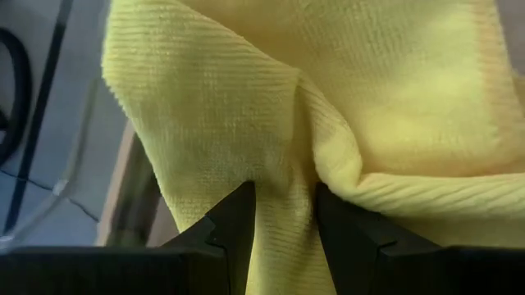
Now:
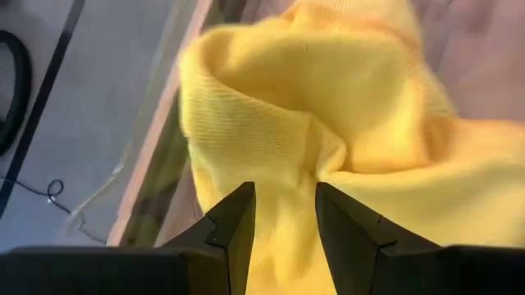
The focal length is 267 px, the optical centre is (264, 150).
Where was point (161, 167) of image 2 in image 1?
[141, 162]
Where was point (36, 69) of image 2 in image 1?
[35, 64]
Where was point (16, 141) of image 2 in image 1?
[24, 139]
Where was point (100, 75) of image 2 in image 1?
[98, 66]
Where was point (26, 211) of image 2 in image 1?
[41, 207]
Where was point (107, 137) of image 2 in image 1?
[111, 129]
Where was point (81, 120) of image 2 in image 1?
[84, 113]
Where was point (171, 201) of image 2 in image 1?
[157, 202]
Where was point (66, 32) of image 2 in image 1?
[59, 22]
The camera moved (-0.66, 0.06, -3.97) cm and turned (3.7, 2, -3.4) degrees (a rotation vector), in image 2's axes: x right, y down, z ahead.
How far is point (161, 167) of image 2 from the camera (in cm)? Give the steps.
Same point in image 1: (141, 162)
Lens distortion: small
With the camera's turn undone = (141, 162) rotated by (-3.7, -2, 3.4) degrees = (128, 172)
Shift in x = 128 - 161 = -33 px
Pixels from centre = 128 - 264 = -136 px
Depth = (focal length * move right - pixels from centre * move ahead) / shift = (267 * (-0.66) - (-136) * (-3.97)) / (-33) = (-176.22 - 539.92) / (-33) = -716.14 / (-33) = 21.7 cm
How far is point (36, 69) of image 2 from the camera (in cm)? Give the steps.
Same point in image 1: (35, 64)
Lens distortion: small
With the camera's turn undone = (35, 64) rotated by (-3.7, -2, 3.4) degrees = (28, 67)
Shift in x = 28 - 36 = -8 px, too small to triangulate
Depth by eye: about 135.2 cm
